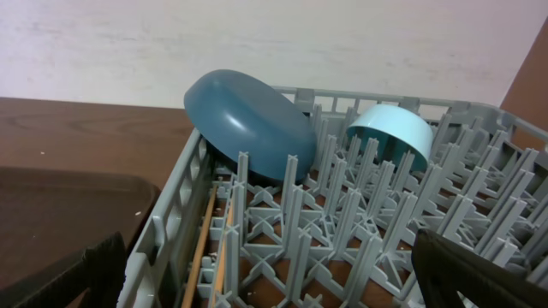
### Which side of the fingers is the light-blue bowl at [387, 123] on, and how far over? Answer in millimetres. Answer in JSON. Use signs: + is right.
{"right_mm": 145}

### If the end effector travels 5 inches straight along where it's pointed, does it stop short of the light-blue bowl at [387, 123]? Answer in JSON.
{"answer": true}

